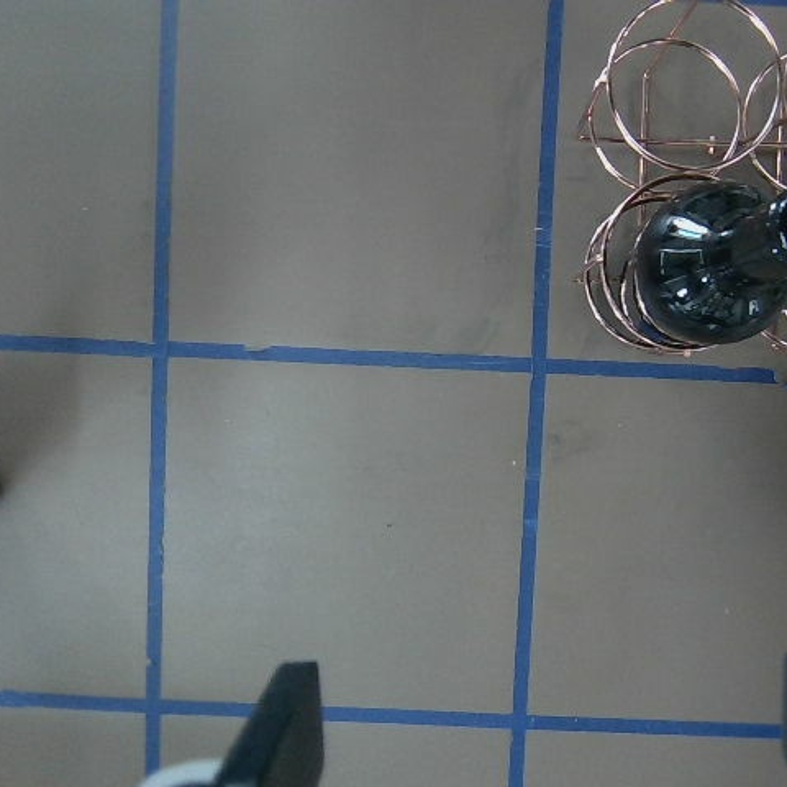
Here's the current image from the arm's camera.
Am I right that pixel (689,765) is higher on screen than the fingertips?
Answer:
No.
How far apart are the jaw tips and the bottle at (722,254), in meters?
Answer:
0.191 meters.
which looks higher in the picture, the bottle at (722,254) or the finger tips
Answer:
The bottle at (722,254).
